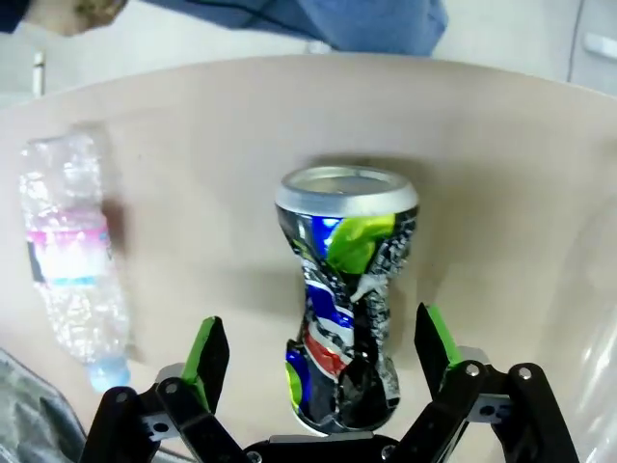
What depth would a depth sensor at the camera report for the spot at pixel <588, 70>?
Estimated at 25.7 inches.
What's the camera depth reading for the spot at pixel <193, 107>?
It's about 5.9 inches away.
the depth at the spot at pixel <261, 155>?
Roughly 5.8 inches from the viewpoint.
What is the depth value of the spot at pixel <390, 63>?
Around 4.8 inches.
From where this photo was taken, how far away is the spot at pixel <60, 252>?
The depth is 6.0 inches.
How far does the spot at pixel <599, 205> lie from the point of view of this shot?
It's 4.5 inches away.
